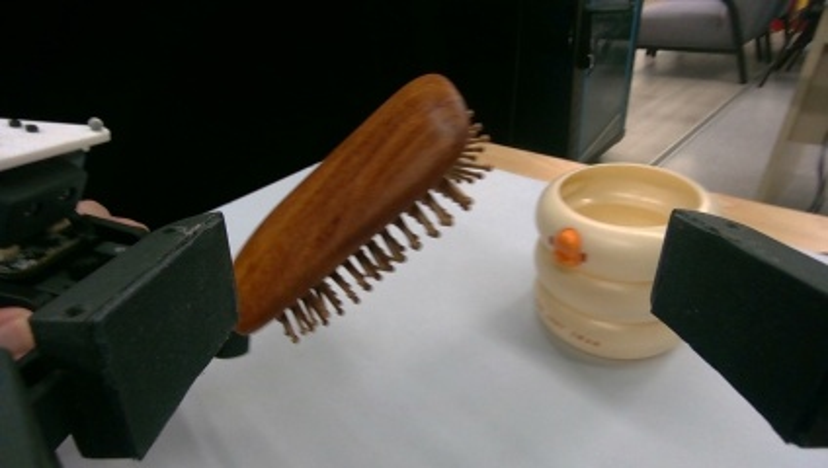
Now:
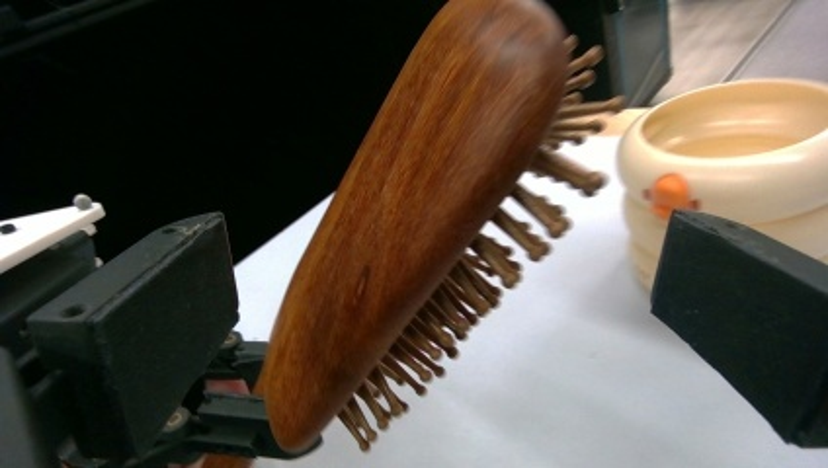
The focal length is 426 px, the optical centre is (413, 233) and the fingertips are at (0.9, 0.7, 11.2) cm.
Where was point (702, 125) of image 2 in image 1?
[610, 193]
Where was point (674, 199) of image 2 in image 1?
[569, 249]
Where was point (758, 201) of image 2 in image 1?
[628, 264]
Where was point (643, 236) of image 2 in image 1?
[545, 276]
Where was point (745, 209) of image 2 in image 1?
[617, 268]
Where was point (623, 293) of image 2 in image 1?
[522, 320]
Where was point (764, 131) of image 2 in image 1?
[653, 209]
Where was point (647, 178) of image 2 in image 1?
[554, 227]
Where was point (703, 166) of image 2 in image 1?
[596, 228]
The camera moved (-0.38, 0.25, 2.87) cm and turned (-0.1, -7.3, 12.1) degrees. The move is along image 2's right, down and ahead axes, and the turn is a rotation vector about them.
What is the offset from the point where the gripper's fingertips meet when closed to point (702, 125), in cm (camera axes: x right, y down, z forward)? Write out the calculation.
In image 1: (610, 193)
Lens distortion: small
Corrected for the turn = (610, 193) rotated by (0.1, 7.3, -12.1) degrees = (666, 140)
Shift in x = 666 - 702 = -36 px
Pixels from centre = 666 - 413 = 253 px
Depth = (focal length * move right - pixels from centre * move ahead) / shift = (426 * (-0.38) - 253 * 2.87) / (-36) = (-161.88 - 726.11) / (-36) = -887.99 / (-36) = 24.7 cm
Right of the camera = (x - centre x) * depth / focal length = (702 - 413) * 24.7 / 426 = 16.8 cm
Down from the camera = (y - centre y) * depth / focal length = (125 - 233) * 24.7 / 426 = -6.3 cm
From the fingertips = (right, down, depth) - fingertips = (16.8, -6.3, 24.7) - (0.9, 0.7, 11.2) = (15.9, -7.0, 13.5) cm
Between the fingers? no
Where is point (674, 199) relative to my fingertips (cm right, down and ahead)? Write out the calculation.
In image 1: (569, 249)
Lens distortion: small
Corrected for the turn = (569, 249) rotated by (0.1, 7.3, -12.1) degrees = (633, 208)
Shift in x = 633 - 674 = -41 px
Pixels from centre = 633 - 413 = 220 px
Depth = (focal length * move right - pixels from centre * move ahead) / shift = (426 * (-0.38) - 220 * 2.87) / (-41) = (-161.88 - 631.4) / (-41) = -793.28 / (-41) = 19.3 cm
Right of the camera ≈ 12.0 cm
Down from the camera ≈ -1.5 cm
From the fingertips = (right, down, depth) - fingertips = (12.0, -1.5, 19.3) - (0.9, 0.7, 11.2) = (11.1, -2.2, 8.1) cm
Between the fingers? no
